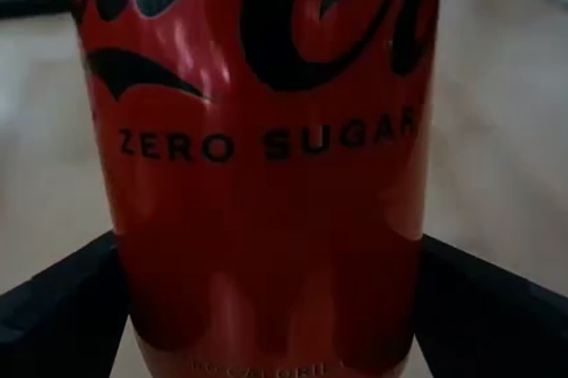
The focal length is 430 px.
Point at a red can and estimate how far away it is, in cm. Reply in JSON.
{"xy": [257, 34], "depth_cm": 5.5}
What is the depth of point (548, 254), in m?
0.189
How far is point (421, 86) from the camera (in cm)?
6.6
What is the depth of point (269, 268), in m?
0.066
